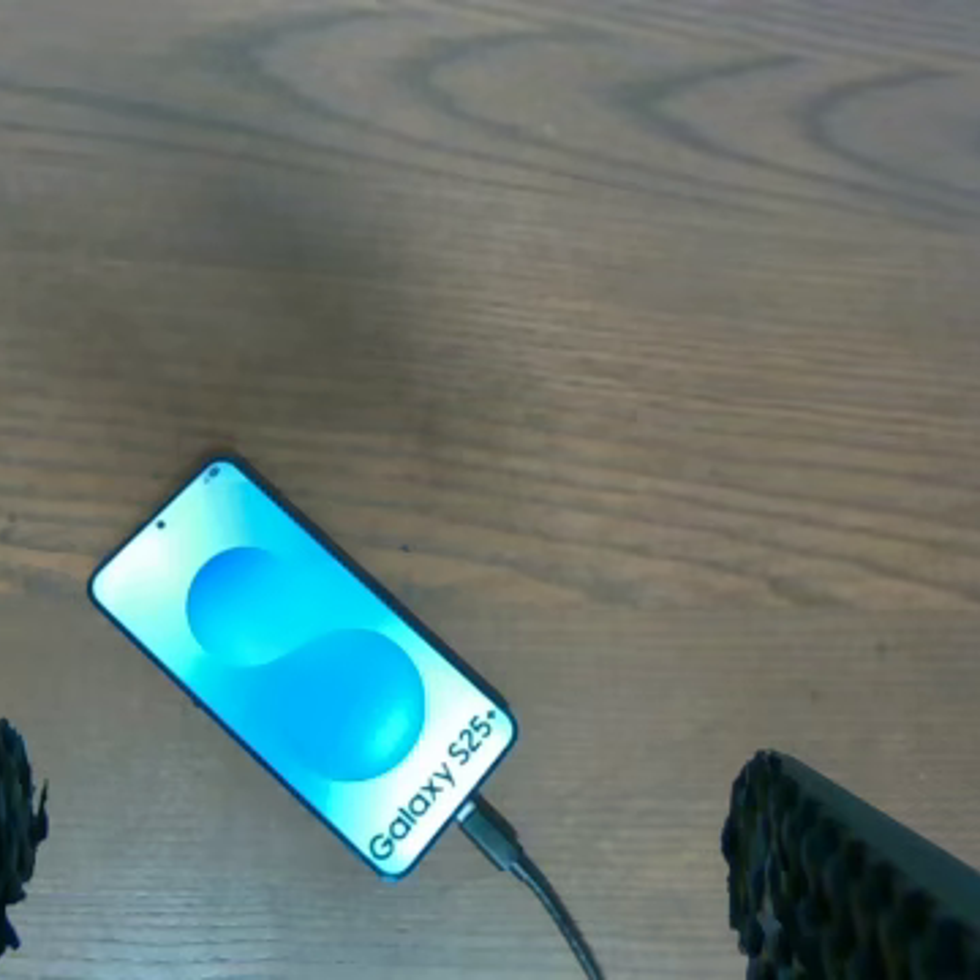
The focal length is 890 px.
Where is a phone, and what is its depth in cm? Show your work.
Pixel: (349, 698)
Opposite edges: (153, 517), (461, 806)
Size in pixels = √((461 − 153)² + (806 − 517)²) = 422 px
Actual size ≈ 15.5 cm
Distance from the camera = focal length × actual size / size in pixels = 890 × 15.5 / 422 = 32.7 cm
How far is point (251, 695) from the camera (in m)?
0.32
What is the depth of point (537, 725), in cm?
34.0
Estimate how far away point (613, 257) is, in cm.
40.5
